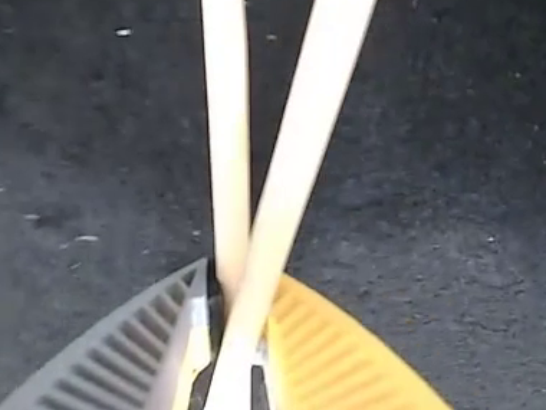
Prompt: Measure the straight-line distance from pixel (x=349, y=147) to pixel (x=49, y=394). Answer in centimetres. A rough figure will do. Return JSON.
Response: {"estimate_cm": 8}

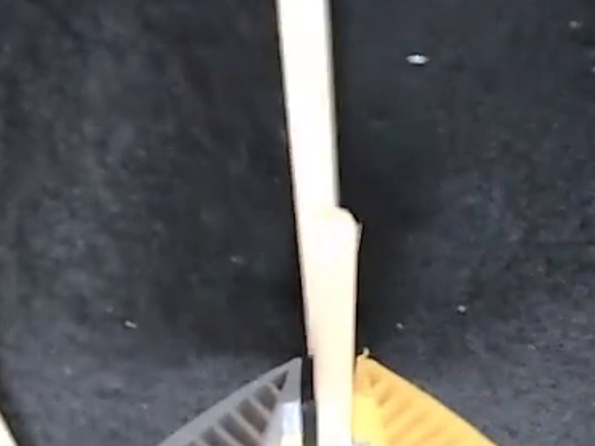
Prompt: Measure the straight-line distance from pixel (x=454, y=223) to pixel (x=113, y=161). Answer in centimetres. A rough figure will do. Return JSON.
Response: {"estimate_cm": 5}

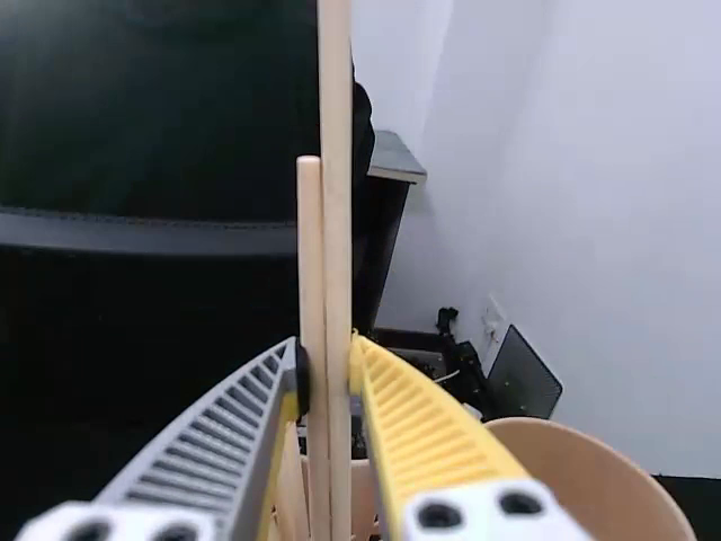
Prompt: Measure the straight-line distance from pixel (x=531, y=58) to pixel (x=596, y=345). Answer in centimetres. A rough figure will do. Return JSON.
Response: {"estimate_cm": 71}

